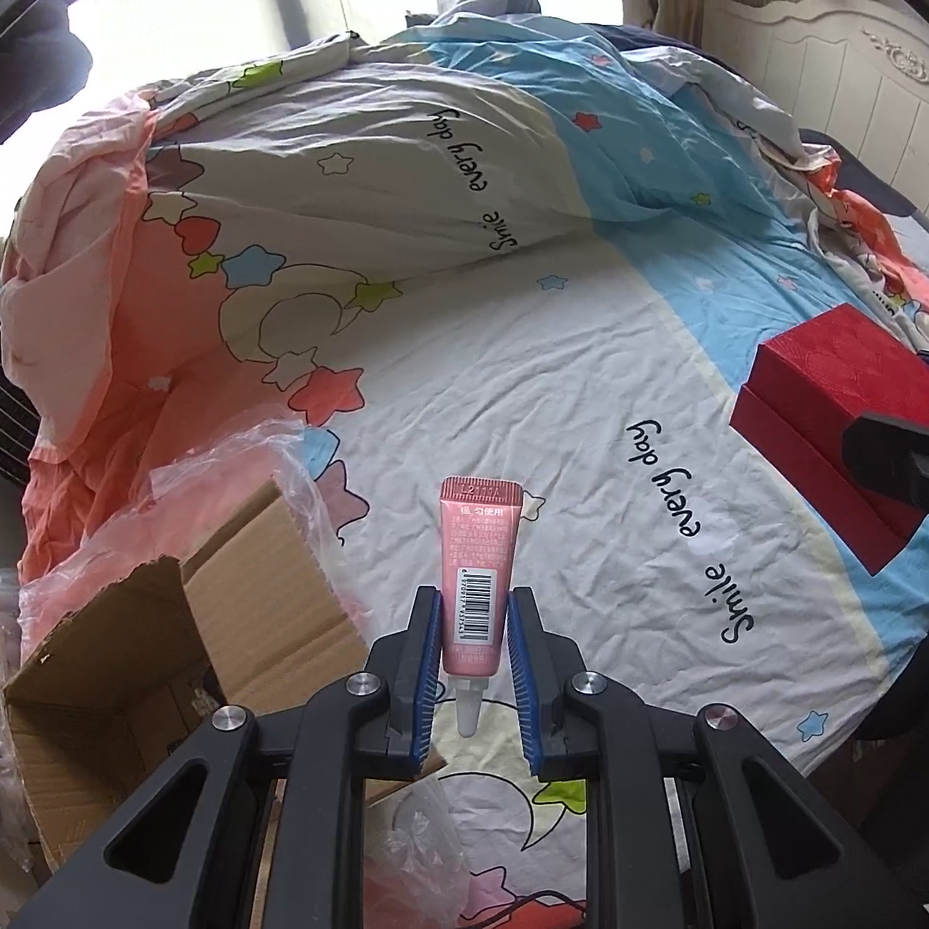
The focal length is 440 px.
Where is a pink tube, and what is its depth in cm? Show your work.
Pixel: (479, 507)
Opposite edges: (454, 690), (484, 478)
Size in the image = √((484 − 454)² + (690 − 478)²) = 214 px
Physical size ≈ 6.3 cm
Depth = focal length × physical size / size in the image = 440 × 6.3 / 214 = 13.0 cm
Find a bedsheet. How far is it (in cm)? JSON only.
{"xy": [479, 246], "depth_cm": 46.1}
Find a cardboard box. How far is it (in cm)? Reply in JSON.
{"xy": [240, 585], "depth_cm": 17.6}
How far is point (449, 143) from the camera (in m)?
0.36
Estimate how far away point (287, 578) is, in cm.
17.3
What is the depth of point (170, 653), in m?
0.27
